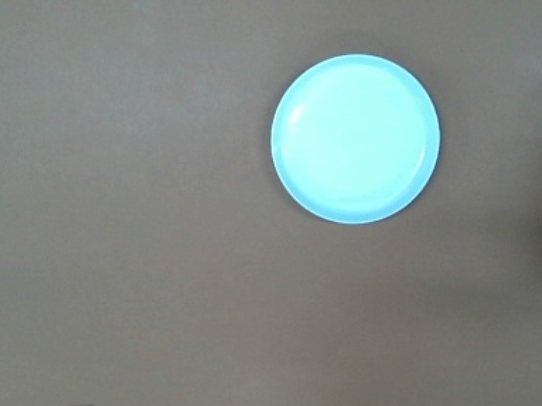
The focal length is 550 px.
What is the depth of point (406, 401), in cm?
67.2
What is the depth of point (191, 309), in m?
0.67
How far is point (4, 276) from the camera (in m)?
0.69
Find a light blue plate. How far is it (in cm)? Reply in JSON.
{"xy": [354, 128], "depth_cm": 61.6}
